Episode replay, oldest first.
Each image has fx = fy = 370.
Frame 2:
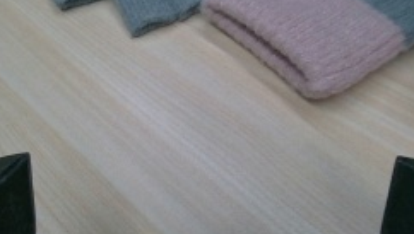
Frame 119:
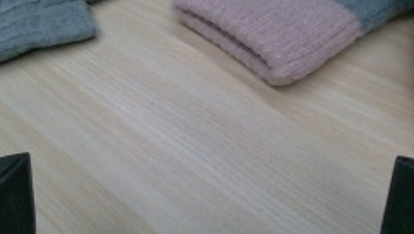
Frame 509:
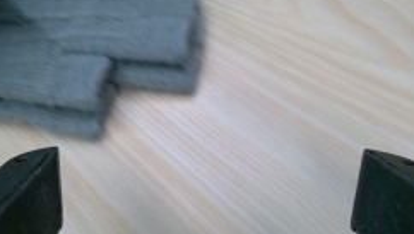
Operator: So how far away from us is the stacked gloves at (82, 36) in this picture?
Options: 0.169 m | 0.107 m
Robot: 0.169 m
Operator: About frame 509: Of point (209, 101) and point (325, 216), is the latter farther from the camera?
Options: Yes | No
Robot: No
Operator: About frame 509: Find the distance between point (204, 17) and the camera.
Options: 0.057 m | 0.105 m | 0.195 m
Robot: 0.195 m
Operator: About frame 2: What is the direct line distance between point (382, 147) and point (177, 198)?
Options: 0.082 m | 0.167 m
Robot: 0.082 m
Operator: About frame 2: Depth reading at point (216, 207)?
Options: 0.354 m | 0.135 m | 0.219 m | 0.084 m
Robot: 0.135 m
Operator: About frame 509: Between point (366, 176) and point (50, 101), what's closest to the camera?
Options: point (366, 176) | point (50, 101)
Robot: point (366, 176)
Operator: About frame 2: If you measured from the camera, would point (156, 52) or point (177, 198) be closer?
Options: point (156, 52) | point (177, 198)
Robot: point (177, 198)
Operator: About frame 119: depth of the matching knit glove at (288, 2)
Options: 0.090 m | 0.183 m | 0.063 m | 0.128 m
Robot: 0.183 m
